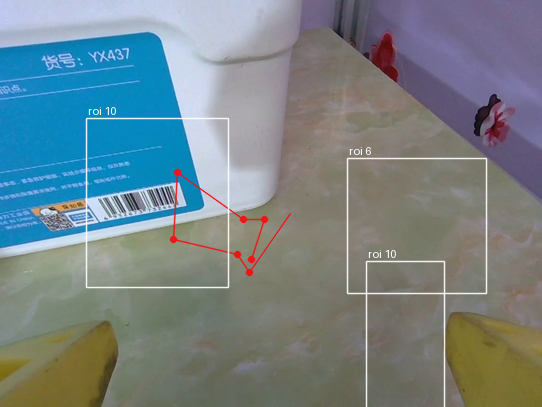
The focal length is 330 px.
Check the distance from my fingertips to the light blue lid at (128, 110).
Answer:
Roughly 10.6 centimetres
